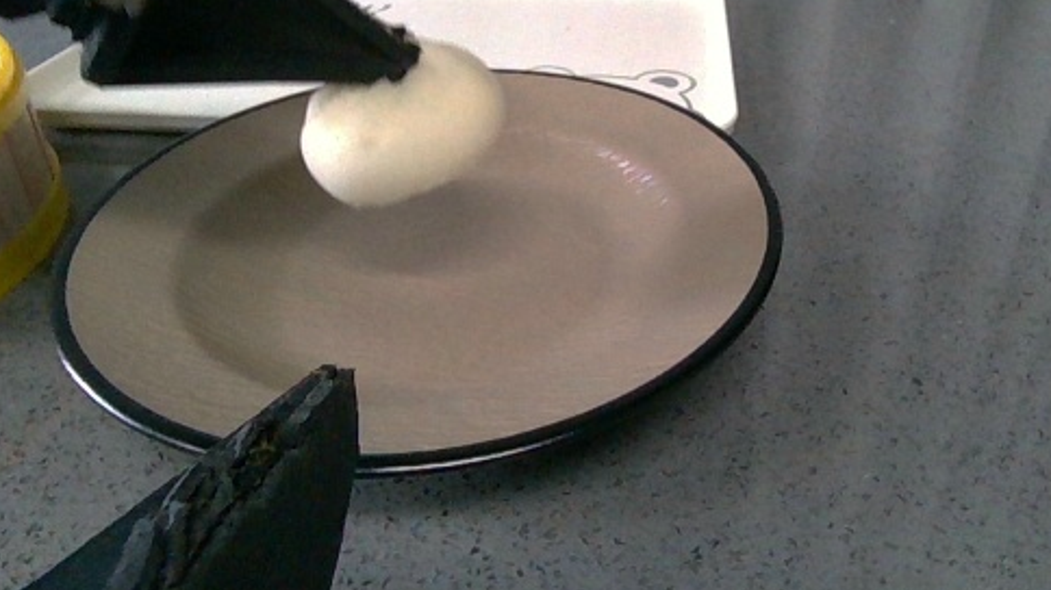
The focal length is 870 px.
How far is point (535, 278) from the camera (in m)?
0.30
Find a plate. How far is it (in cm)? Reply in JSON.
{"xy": [574, 300], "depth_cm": 28.9}
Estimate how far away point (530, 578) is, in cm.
21.9
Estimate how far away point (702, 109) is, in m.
0.46
